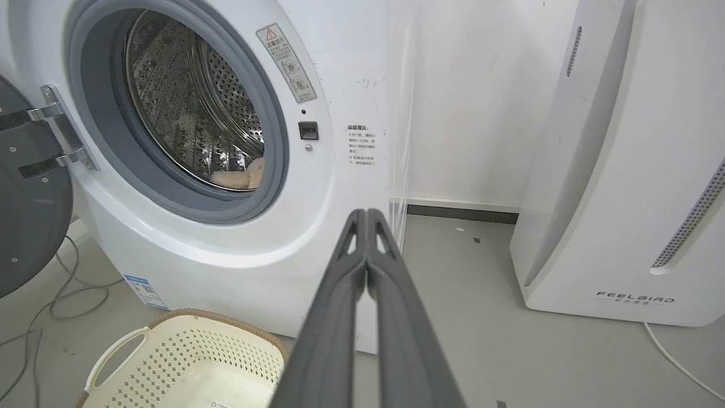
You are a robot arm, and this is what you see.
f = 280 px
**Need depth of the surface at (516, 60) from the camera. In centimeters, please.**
Approximately 65.5 cm.

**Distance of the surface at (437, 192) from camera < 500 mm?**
no

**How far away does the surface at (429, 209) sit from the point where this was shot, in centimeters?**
The camera is 95.8 cm from the surface at (429, 209).

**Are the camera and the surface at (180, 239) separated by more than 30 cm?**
yes

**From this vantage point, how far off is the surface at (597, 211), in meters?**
I'd say 0.452 m.

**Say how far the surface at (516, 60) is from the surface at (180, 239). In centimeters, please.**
approx 83.1 cm

